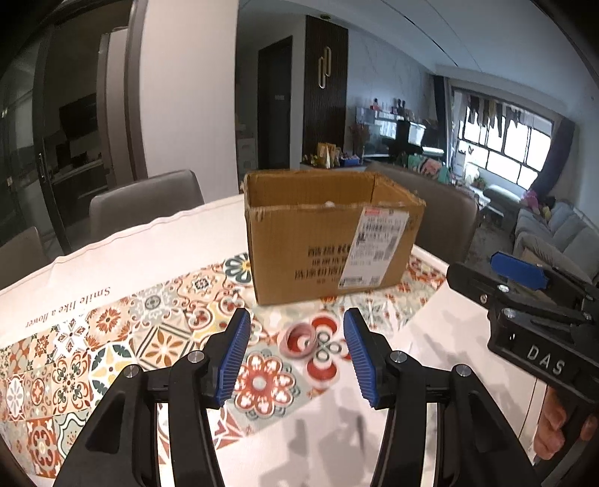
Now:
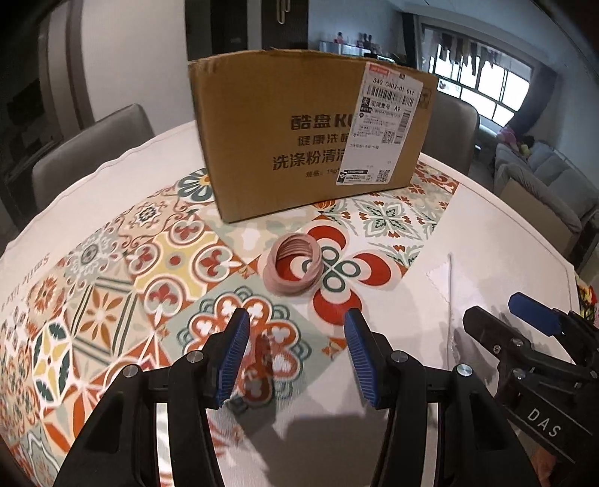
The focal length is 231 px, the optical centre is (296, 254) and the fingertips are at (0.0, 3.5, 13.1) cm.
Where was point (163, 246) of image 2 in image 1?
[215, 313]
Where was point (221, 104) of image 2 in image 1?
[265, 240]
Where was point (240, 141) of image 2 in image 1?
[275, 261]
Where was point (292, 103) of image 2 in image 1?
[309, 240]
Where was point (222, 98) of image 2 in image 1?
[266, 237]
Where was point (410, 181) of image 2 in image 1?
[400, 280]
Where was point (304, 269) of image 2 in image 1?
[305, 345]
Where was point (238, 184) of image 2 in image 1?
[271, 285]
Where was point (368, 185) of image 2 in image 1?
[363, 287]
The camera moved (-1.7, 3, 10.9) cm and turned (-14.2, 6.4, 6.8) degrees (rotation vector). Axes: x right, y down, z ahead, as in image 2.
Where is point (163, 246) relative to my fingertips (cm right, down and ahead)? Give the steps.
Same point in image 1: (215, 313)
Lens distortion: too large to triangulate
Estimated depth: about 19.2 cm
Right of the camera: about -12.6 cm
Down from the camera: about -0.8 cm
From the fingertips = (right, down, depth) - fingertips = (-12.6, -0.8, 19.2) - (0.0, 3.5, 13.1) = (-12.6, -4.3, 6.1) cm
Would closing now pinch that exact spot? no
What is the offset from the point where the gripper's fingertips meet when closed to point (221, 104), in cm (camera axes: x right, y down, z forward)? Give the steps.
Same point in image 1: (265, 240)
Lens distortion: too large to triangulate
Estimated depth: about 12.3 cm
Right of the camera: about -5.0 cm
Down from the camera: about -10.0 cm
From the fingertips = (right, down, depth) - fingertips = (-5.0, -10.0, 12.3) - (0.0, 3.5, 13.1) = (-5.0, -13.5, -0.8) cm
Would closing now pinch that exact spot? no
